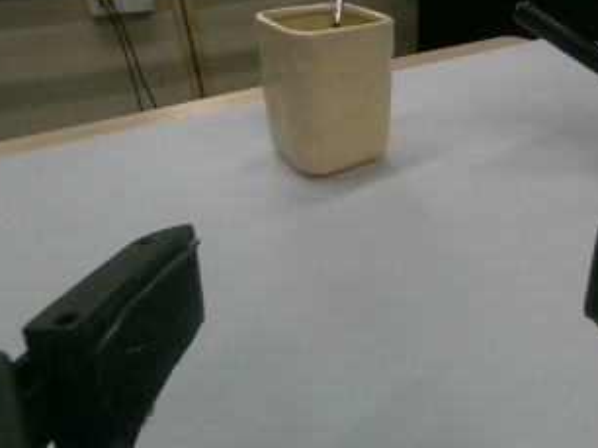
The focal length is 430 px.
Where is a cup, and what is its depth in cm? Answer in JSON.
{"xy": [325, 61], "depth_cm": 27.3}
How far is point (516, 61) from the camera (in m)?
0.568
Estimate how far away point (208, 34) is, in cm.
141.6
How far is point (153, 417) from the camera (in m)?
0.177
